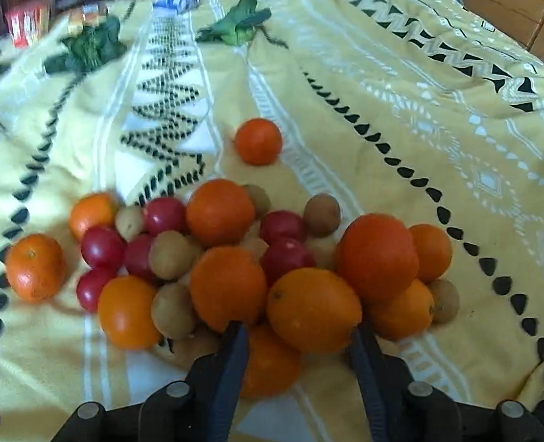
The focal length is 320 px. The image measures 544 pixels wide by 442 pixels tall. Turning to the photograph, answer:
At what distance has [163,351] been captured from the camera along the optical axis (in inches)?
5.74

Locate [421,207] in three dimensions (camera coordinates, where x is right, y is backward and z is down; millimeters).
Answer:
(112, -218, -12)

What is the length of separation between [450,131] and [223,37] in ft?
1.242

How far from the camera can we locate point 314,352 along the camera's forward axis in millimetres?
120

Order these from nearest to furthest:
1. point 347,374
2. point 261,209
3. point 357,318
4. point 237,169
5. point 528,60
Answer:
1. point 357,318
2. point 347,374
3. point 261,209
4. point 237,169
5. point 528,60

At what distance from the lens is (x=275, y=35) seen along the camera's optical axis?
1.649 ft

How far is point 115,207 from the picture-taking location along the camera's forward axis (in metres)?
0.189

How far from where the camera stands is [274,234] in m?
0.181

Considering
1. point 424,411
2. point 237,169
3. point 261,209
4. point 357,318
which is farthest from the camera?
point 237,169

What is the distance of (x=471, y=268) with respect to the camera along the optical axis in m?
0.179

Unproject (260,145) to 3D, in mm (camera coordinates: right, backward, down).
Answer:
(-10, -237, -58)

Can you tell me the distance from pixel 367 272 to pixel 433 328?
7.3 cm

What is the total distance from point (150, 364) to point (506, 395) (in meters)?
0.196

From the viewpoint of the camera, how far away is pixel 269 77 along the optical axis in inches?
13.63

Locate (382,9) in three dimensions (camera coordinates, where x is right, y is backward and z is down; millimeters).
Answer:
(261, -631, -547)

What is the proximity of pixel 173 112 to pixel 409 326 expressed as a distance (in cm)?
26.9

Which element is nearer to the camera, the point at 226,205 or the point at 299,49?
the point at 226,205

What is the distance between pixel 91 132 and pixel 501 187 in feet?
1.259

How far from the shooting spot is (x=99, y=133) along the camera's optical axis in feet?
0.744

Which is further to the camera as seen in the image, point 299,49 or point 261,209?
point 299,49

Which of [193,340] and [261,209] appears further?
[261,209]

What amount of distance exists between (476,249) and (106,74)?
0.462m

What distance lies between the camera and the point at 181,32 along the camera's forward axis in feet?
1.667
